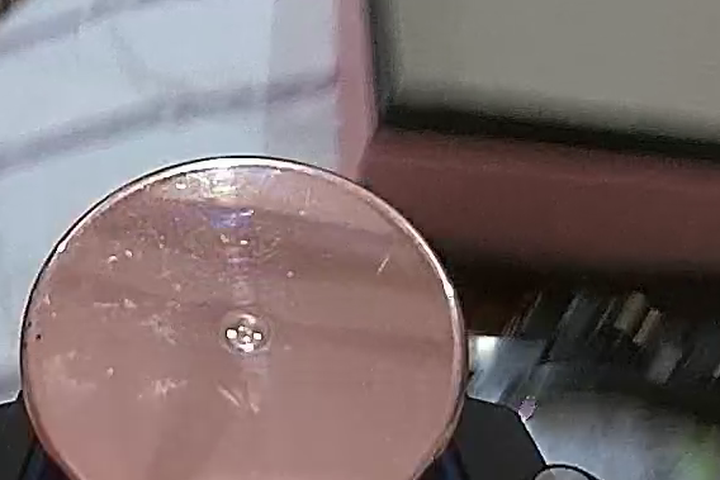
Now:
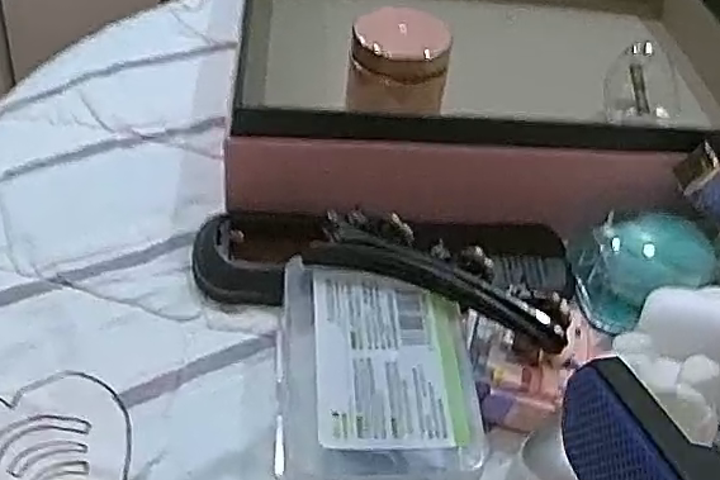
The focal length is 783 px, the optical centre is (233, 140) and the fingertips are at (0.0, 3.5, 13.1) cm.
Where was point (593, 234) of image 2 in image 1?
out of view
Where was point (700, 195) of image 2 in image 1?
out of view
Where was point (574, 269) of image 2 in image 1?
out of view
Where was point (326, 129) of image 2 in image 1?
[497, 142]
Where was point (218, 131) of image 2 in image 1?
[321, 111]
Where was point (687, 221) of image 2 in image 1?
out of view
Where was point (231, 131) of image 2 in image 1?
[374, 137]
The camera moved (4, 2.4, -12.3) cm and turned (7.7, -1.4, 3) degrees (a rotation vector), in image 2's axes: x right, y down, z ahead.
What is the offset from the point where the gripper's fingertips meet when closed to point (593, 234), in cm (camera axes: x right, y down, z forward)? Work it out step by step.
Same point in image 1: out of view, so can't triangulate
Estimated depth ~ 28.9 cm
Right of the camera ~ 14.4 cm
Down from the camera ~ 3.8 cm
Offset = (right, down, depth) - fingertips = (14.4, 3.8, 28.9) - (0.0, 3.5, 13.1) = (14.4, 0.3, 15.8) cm
Would the fingertips close on that exact spot? no
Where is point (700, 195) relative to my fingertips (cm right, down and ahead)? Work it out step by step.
Same point in image 1: out of view, so can't triangulate
Estimated depth ~ 28.2 cm
Right of the camera ~ 19.3 cm
Down from the camera ~ 2.3 cm
Offset = (right, down, depth) - fingertips = (19.3, 2.3, 28.2) - (0.0, 3.5, 13.1) = (19.3, -1.2, 15.1) cm
Would the fingertips close on that exact spot? no
